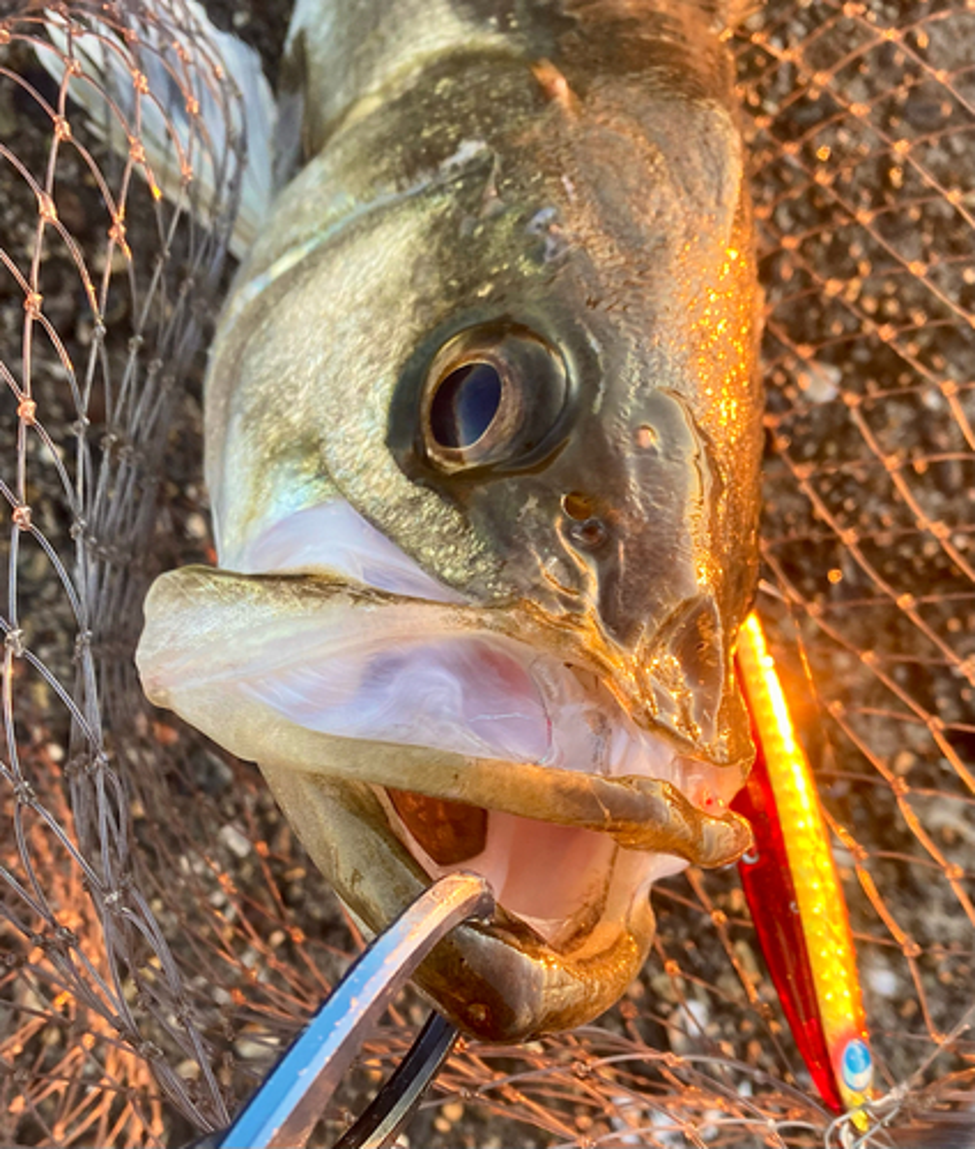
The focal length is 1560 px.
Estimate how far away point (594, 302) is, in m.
0.193
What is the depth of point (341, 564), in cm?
18.4
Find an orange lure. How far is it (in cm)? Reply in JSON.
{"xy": [799, 890], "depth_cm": 25.5}
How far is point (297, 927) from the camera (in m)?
0.290
